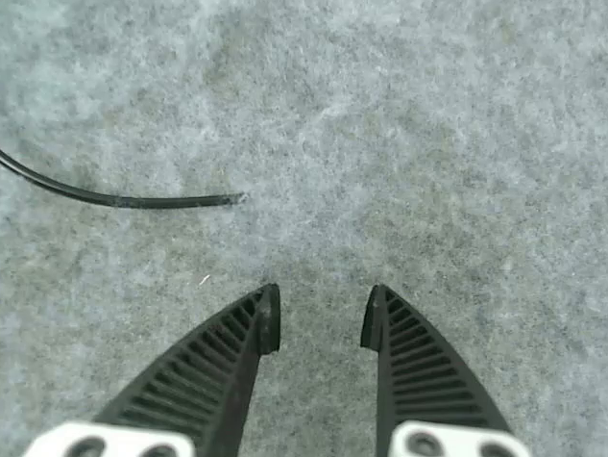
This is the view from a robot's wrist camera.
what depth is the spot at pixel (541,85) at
6.7 in
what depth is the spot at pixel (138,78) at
5.5 in
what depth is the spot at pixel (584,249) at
6.5 in
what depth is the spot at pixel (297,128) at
5.8 in
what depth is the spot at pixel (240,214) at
5.5 in
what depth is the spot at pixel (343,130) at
6.0 in
